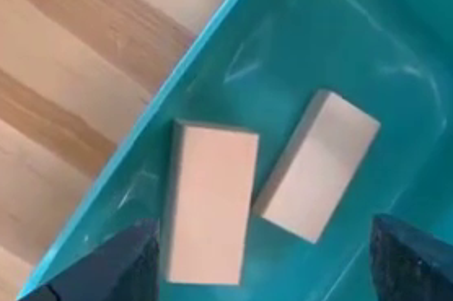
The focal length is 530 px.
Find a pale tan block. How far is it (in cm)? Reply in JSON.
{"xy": [300, 196], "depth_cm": 22.5}
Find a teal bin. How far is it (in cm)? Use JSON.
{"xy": [351, 17], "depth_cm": 23.4}
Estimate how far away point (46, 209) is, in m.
0.219
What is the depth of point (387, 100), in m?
0.244
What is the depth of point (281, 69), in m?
0.230
